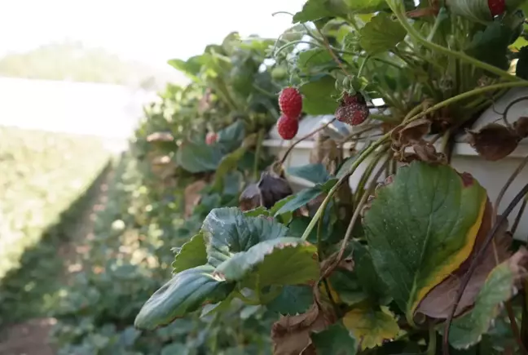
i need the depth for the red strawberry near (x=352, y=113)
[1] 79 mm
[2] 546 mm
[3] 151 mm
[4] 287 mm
2

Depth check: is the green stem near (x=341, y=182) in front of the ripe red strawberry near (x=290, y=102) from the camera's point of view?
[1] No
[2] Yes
2

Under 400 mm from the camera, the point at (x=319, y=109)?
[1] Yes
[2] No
2

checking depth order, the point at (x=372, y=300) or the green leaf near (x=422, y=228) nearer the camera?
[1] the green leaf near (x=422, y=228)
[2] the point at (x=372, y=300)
1

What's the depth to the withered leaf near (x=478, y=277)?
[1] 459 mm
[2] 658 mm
1

